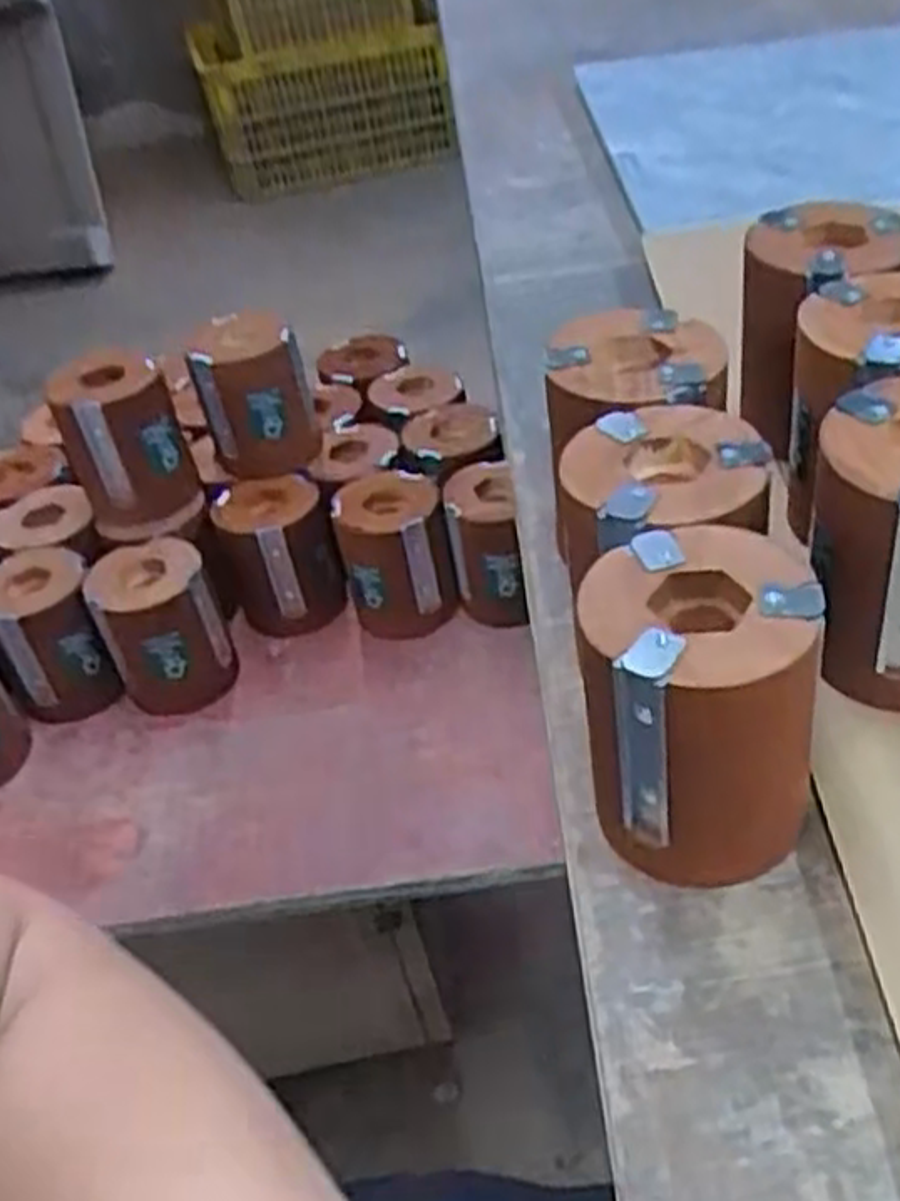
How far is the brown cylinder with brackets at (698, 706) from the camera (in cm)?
39.8
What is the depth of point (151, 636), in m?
0.78
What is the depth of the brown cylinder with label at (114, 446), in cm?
82.1
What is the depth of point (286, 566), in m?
0.84
